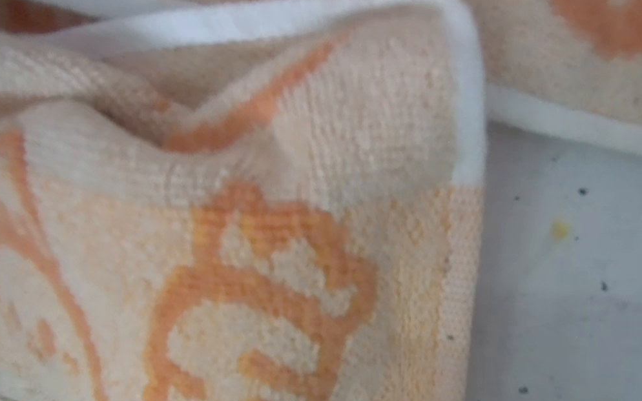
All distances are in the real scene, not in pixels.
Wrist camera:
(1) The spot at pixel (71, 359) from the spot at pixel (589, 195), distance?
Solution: Around 12.7 cm.
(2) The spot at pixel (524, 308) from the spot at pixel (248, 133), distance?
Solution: Around 6.8 cm.
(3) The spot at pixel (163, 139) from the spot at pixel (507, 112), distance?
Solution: Around 7.3 cm.
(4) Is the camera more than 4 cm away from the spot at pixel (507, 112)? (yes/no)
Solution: Yes.
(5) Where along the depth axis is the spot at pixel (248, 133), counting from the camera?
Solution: Around 9.3 cm.
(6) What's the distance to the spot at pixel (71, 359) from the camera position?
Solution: Around 11.7 cm.
